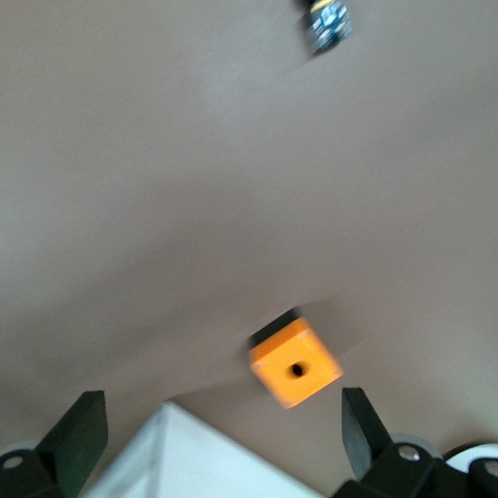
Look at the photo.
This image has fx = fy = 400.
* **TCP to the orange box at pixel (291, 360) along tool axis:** 28.5 centimeters
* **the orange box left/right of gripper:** right
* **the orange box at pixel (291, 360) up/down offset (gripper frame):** 10.0 centimeters down
